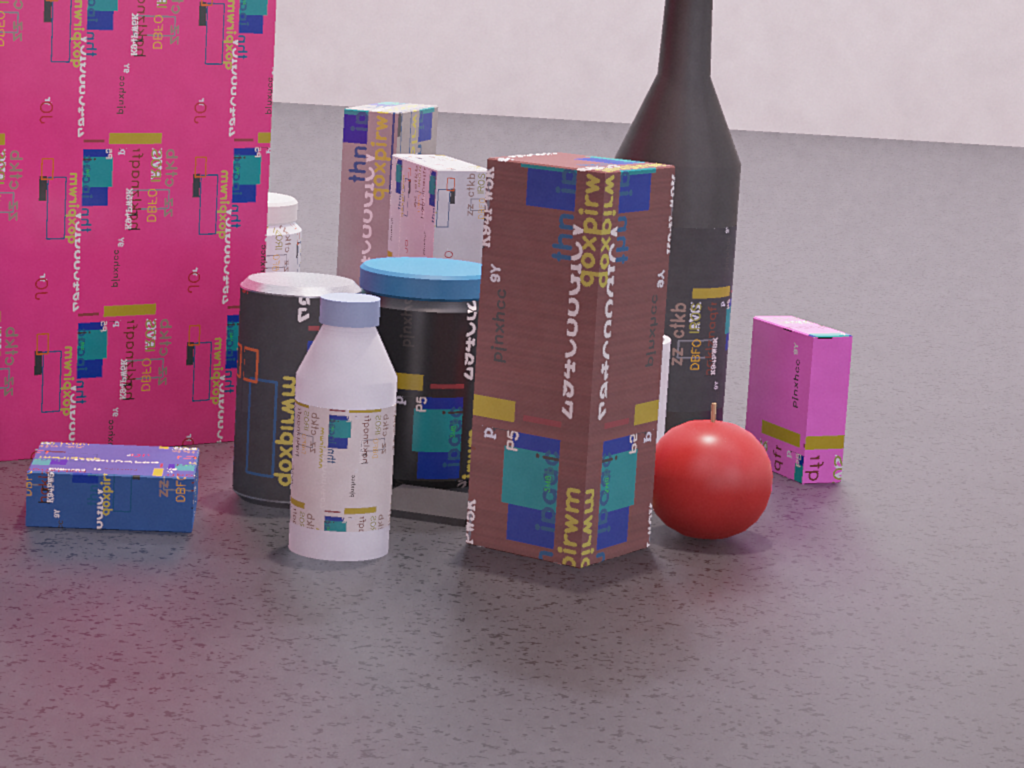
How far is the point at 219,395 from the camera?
5.266 ft

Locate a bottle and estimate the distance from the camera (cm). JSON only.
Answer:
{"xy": [343, 436], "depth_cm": 132.8}

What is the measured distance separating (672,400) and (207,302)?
283 mm

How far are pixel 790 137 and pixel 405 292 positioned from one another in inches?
111.73

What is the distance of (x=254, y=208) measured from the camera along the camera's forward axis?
1.597m

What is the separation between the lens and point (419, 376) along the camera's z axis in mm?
1499

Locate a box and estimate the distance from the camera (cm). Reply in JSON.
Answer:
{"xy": [569, 356], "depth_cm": 134.0}

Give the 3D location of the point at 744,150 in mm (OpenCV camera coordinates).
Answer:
(347, -348, 3964)

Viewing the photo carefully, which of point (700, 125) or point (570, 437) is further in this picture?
point (700, 125)

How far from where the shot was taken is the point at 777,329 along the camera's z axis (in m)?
1.612

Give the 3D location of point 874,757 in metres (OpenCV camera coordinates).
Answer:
(0.146, 0.150, 1.069)

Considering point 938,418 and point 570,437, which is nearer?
point 570,437

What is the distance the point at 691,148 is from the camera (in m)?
1.558

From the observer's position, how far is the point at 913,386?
6.435 ft

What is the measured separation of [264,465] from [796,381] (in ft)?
1.125

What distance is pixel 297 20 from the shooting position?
14.306 feet

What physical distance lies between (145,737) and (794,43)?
11.235ft

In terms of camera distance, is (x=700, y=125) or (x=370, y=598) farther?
(x=700, y=125)

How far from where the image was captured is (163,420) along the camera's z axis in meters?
1.584
